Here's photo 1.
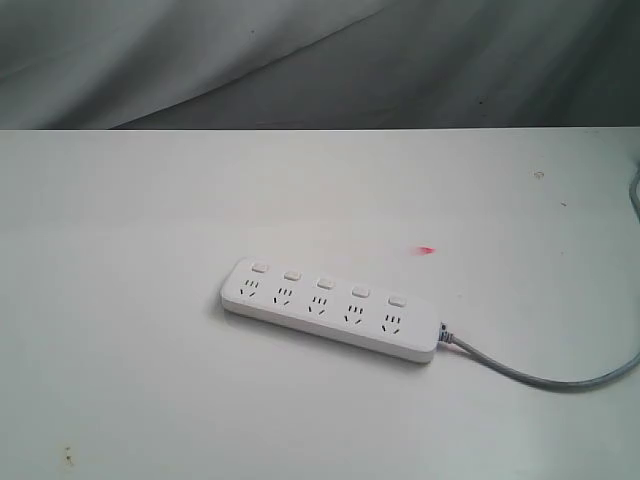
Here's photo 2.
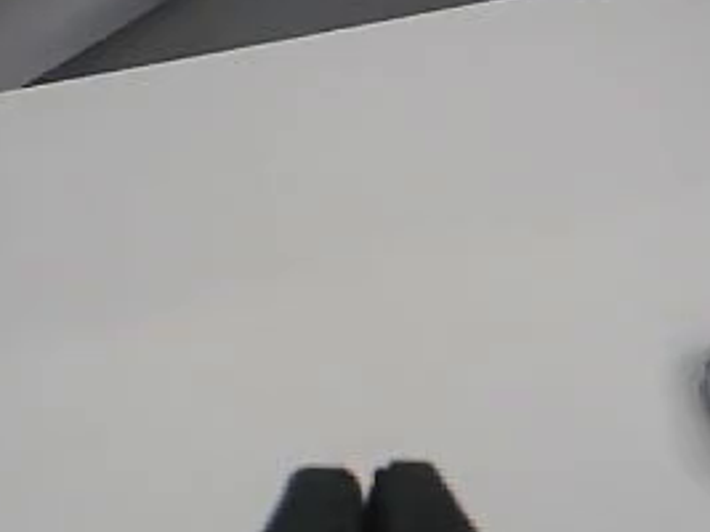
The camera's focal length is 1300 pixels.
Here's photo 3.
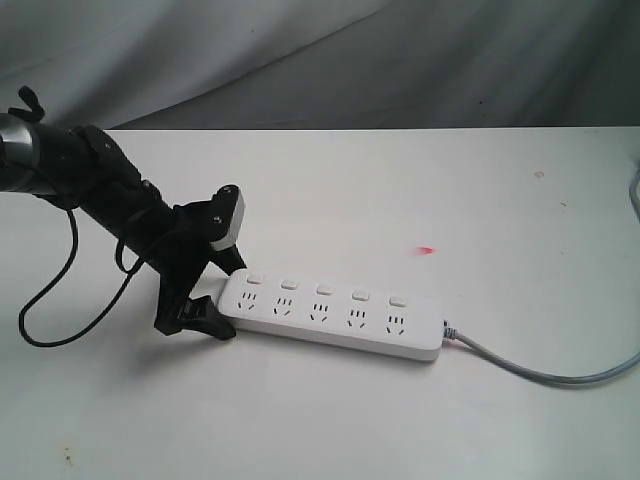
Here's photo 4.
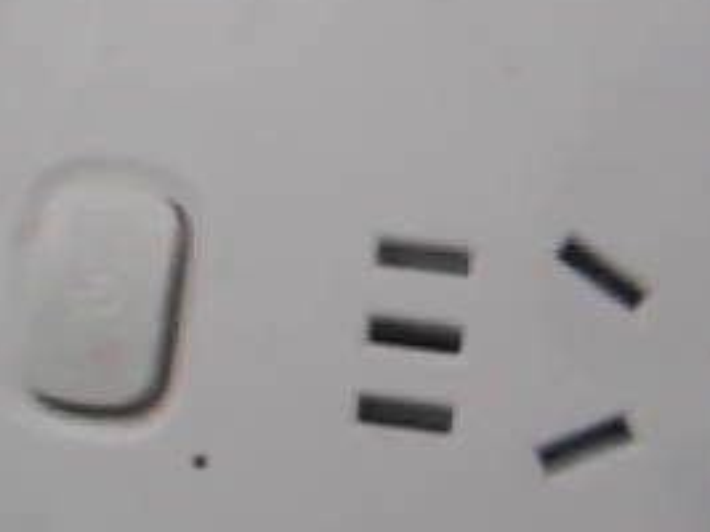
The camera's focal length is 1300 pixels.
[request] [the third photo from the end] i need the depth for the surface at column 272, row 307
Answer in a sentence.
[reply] From where the picture was taken, the surface at column 272, row 307 is about 48.0 cm away.
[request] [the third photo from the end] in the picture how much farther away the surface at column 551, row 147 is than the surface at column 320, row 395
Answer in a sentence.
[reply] The front-to-back separation from the surface at column 320, row 395 back to the surface at column 551, row 147 is 12.1 cm.
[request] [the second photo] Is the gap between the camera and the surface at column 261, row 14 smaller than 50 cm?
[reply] No.
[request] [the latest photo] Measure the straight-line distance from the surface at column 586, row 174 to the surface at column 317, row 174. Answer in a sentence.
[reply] The surface at column 586, row 174 and the surface at column 317, row 174 sit about 1.9 cm from each other.
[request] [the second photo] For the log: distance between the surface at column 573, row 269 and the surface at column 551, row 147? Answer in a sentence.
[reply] distance from the surface at column 573, row 269 to the surface at column 551, row 147 is roughly 9.5 cm
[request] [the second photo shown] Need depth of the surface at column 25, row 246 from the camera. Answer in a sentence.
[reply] The distance from the camera to the surface at column 25, row 246 is 53.9 cm.
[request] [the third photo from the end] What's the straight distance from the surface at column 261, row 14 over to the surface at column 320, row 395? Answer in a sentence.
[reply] The segment joining the surface at column 261, row 14 and the surface at column 320, row 395 has a length of 47.7 cm.
